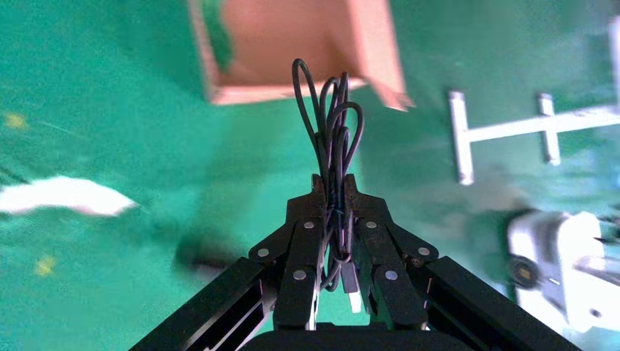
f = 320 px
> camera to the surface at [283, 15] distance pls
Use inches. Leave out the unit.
15.3
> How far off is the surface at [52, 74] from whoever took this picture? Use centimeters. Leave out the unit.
28.0
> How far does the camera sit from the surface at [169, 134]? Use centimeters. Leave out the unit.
32.3
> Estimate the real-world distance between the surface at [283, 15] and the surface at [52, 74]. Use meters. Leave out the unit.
0.248
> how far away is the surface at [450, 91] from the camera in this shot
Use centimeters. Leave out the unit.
52.2
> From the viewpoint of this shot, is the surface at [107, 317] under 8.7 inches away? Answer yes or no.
No
